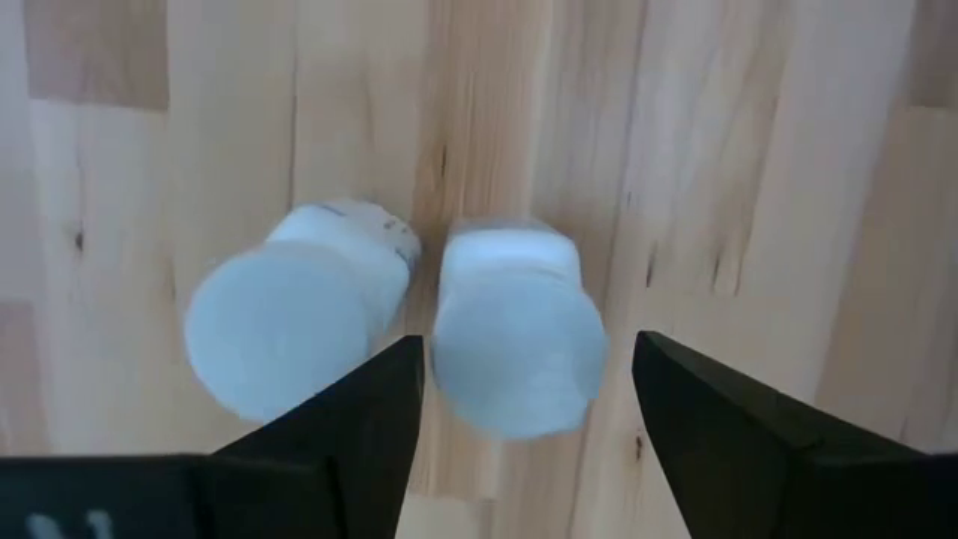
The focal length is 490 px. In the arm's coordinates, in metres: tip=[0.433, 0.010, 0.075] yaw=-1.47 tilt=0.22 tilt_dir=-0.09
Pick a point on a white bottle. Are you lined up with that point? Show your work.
White bottle: at (520, 342)
Spot straight below the gripper: (532, 356)
Error right in the image ≈ -0.003 m
Error up in the image ≈ 0.004 m
Image right, in the arm's axes = (cos(yaw), sin(yaw)) = (cos(-1.47), sin(-1.47)) = (0.101, -0.995)
Image up, in the arm's axes = (-sin(yaw), cos(yaw)) = (0.995, 0.101)
Move = error right × image right + error up × image up = -0.003 × (0.101, -0.995) + 0.004 × (0.995, 0.101) = (0.004, 0.003) m
New position = tip + move = (0.433, 0.010) + (0.004, 0.003) = (0.437, 0.013) m
Distance to move = √(0.004² + 0.003²) = 0.005 m
Lined up (within 0.02 m)? 0.005 < 0.02, so yes
